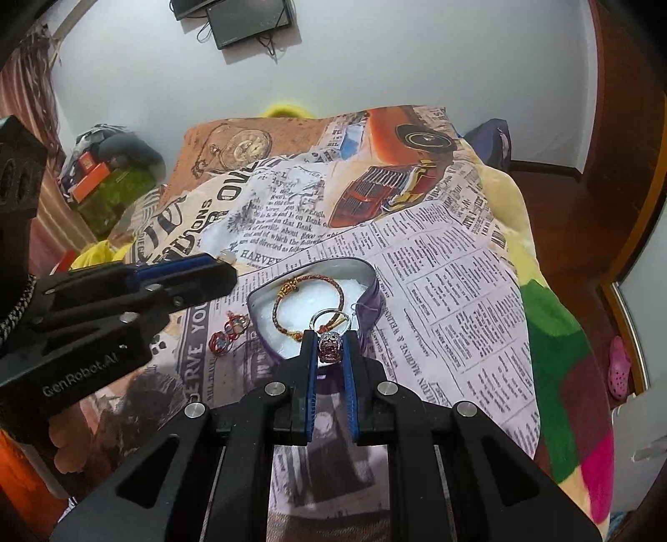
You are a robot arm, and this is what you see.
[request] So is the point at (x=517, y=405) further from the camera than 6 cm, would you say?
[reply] Yes
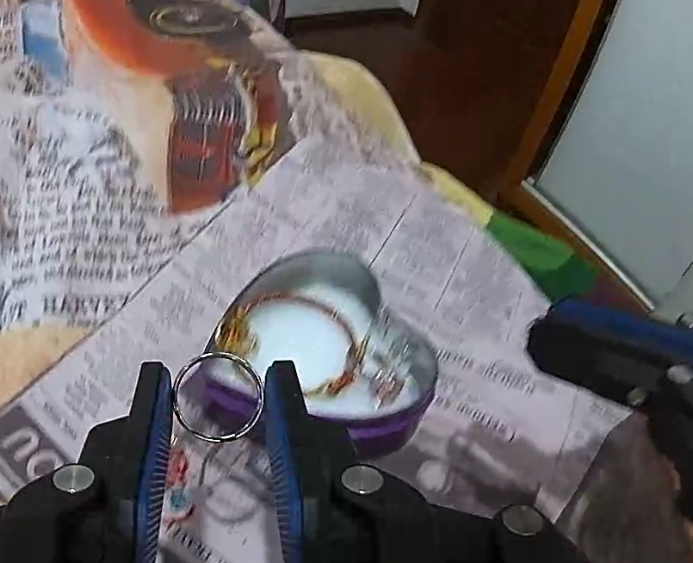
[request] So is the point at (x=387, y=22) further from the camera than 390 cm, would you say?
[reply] No
